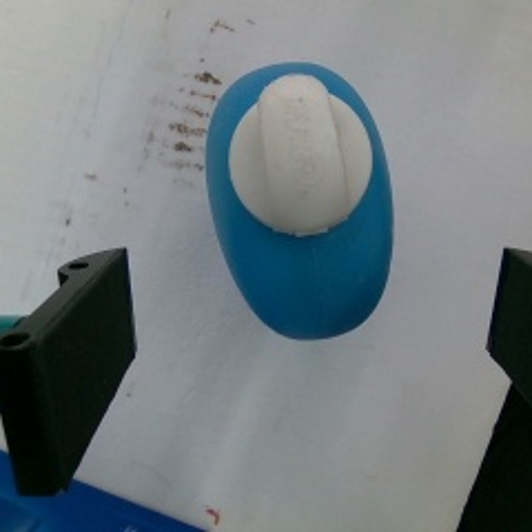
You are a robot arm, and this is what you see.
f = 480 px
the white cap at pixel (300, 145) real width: 1.2 inches
